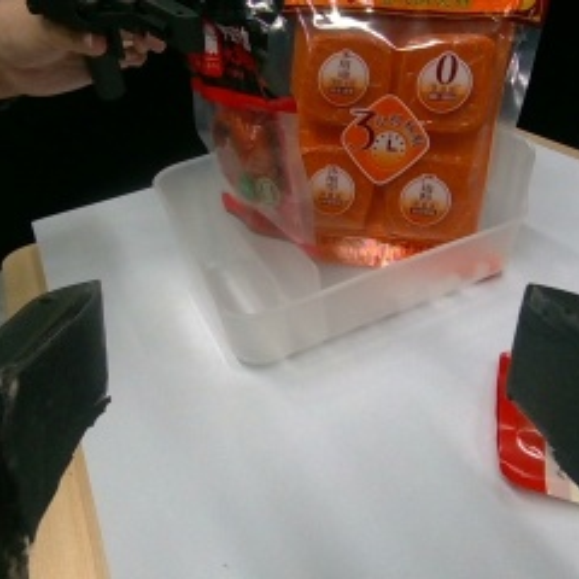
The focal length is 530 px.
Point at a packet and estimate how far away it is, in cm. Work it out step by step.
Location: (360, 90)
Edges: (201, 133), (493, 133)
Size in pixels = 493 - 201 = 292 px
True size ~ 20.1 cm
Depth = focal length * true size / size in pixels = 530 * 20.1 / 292 = 36.5 cm
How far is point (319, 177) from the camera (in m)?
0.391
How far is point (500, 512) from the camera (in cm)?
24.3
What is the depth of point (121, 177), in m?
1.343
